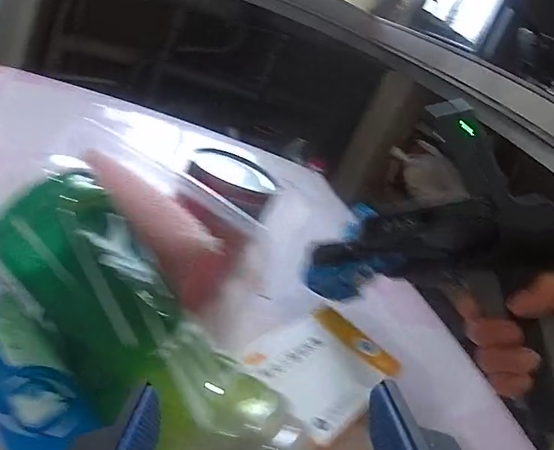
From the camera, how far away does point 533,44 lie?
929 millimetres

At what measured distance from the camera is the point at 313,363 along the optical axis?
0.901ft

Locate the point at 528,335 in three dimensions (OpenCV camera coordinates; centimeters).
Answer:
(15.0, 6.1, 24.0)

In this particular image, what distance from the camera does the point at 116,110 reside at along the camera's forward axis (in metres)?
0.595

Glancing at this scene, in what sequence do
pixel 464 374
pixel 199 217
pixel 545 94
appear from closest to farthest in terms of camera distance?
pixel 199 217, pixel 464 374, pixel 545 94

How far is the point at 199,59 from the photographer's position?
1.494 m

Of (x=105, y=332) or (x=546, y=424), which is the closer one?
(x=105, y=332)

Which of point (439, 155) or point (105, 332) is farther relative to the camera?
point (439, 155)

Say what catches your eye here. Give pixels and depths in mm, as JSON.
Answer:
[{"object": "blue-and-white box", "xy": [48, 415], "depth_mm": 166}]

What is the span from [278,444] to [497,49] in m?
1.362

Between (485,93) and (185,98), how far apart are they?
3.402 ft

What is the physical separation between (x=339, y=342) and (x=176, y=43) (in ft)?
4.589

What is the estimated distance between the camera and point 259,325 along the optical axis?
33.9 cm

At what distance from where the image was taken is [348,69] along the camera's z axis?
160.0 centimetres

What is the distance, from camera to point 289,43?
1506mm

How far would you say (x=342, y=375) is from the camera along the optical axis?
27.6 centimetres

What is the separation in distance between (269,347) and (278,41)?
141.6cm

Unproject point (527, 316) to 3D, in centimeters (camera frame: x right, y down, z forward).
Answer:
(14.7, 4.9, 23.8)
